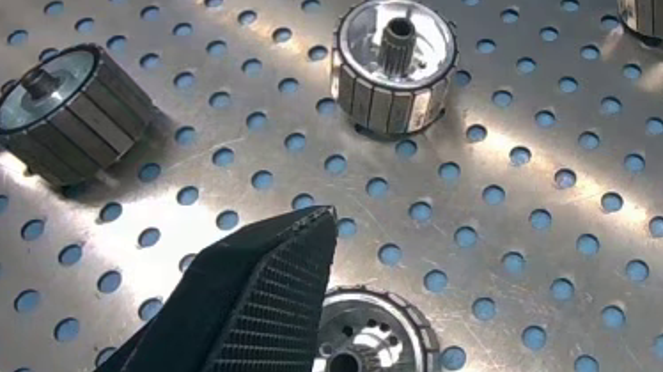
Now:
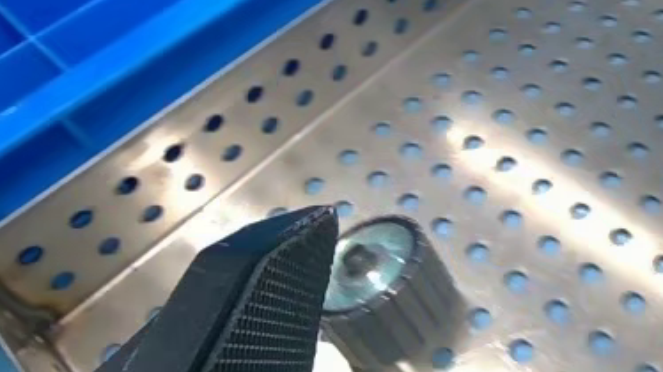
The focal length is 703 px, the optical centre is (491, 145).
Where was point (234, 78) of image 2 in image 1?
out of view
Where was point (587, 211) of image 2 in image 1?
[290, 32]
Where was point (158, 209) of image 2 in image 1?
out of view
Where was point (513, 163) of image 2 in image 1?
out of view
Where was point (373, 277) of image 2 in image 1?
[55, 94]
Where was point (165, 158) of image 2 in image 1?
out of view
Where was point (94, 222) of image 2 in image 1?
out of view
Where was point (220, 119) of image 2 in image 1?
out of view
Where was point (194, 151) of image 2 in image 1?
out of view
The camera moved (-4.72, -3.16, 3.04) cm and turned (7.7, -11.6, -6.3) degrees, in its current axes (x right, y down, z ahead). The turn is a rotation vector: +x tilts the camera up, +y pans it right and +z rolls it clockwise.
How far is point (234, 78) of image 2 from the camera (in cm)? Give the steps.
Match in image 1: out of view, so can't triangulate
Estimated depth ≈ 22.4 cm
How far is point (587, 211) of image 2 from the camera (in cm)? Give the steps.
Match in image 1: (290, 32)
Lens distortion: small
Without the rotation = (290, 32) rotated by (-7.7, 11.6, 6.3) degrees = (447, 117)
Disparity in x = 447 − 587 = -140 px
Pixels from centre = 447 − 491 = -44 px
Depth = (focal length × move right − pixels from centre × move ahead) / disparity = (703 × (-4.72) − (-44) × 3.04) / (-140) = (-3318.16 − (-133.76)) / (-140) = -3184.4 / (-140) = 22.7 cm
